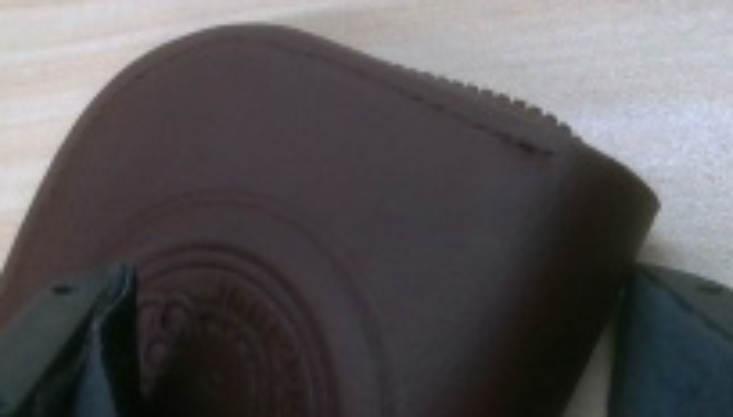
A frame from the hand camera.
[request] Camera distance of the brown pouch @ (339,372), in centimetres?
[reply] 8.6
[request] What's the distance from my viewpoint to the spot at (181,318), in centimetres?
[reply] 9.8
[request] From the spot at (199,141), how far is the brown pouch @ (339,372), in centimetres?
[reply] 4.0
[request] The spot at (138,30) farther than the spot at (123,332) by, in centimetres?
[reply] 7.3
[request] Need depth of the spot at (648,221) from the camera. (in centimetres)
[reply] 9.5
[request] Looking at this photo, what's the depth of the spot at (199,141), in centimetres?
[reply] 10.8
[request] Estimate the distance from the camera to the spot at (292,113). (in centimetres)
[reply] 10.0
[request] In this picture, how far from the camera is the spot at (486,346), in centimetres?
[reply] 9.7
